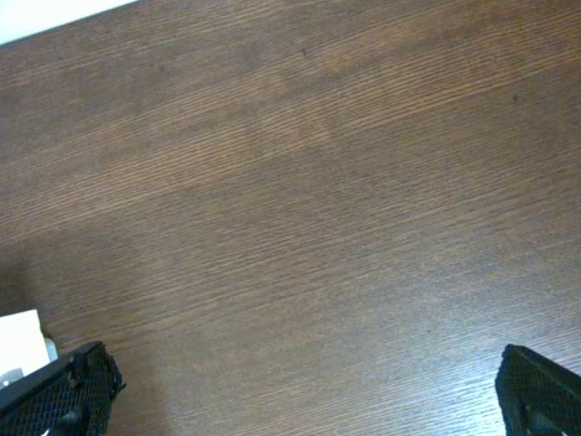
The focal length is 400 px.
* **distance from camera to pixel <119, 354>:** 31.5 cm
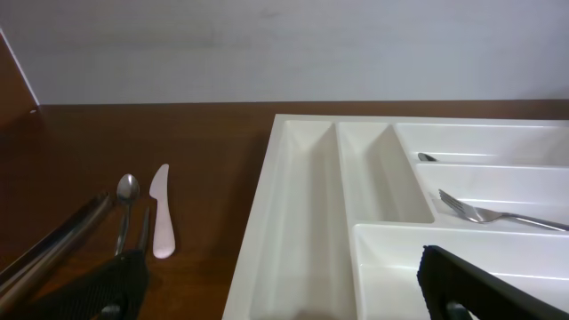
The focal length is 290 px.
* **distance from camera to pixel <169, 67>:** 57.3 cm
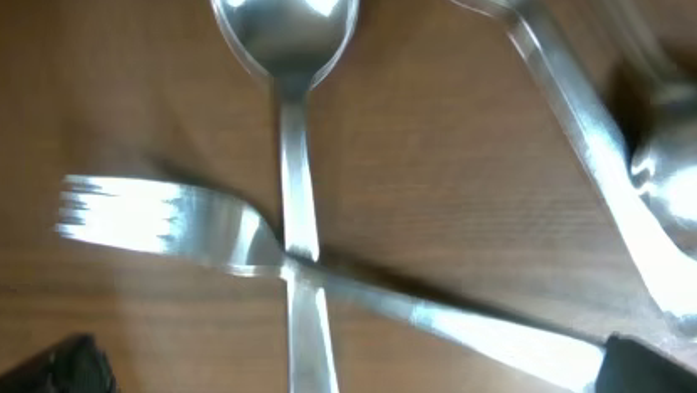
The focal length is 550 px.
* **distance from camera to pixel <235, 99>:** 17.1 cm
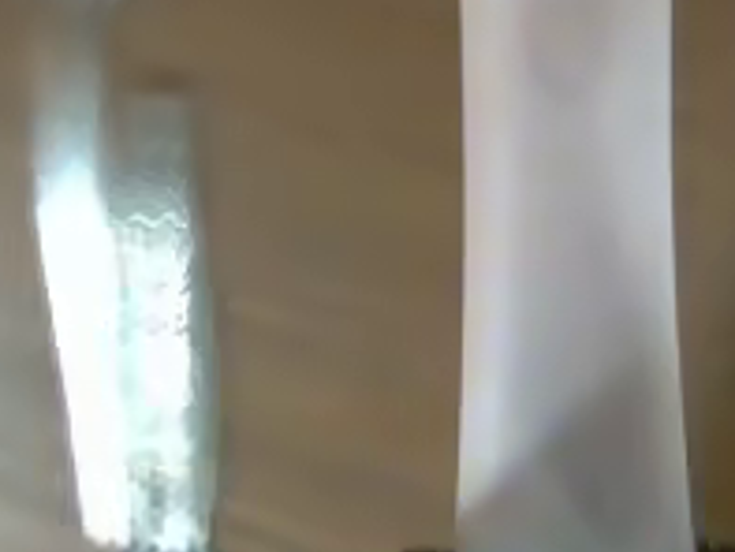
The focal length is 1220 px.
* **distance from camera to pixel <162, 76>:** 19.6 cm
